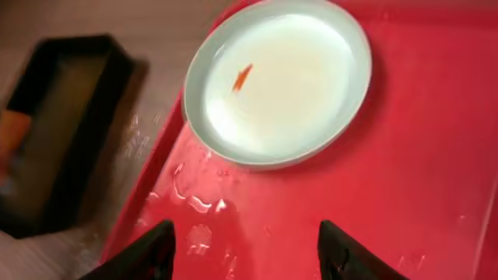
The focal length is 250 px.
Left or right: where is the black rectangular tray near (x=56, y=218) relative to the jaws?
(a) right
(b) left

(b)

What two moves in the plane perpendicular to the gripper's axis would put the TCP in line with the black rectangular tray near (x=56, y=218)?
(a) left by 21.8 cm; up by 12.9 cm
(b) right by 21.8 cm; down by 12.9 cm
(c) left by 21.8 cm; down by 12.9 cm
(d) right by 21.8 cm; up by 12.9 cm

(c)

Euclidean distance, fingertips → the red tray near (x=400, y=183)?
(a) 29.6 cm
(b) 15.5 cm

(b)

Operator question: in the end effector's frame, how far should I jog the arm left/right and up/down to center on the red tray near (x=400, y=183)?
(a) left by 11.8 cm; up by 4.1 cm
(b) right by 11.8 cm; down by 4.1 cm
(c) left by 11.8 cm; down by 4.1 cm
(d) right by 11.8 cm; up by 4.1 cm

(b)

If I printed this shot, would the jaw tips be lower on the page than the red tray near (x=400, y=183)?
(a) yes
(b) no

(a)

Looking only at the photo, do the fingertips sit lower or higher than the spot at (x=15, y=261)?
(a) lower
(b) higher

(b)

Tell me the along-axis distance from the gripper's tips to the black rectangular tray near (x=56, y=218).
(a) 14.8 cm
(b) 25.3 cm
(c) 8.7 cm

(a)

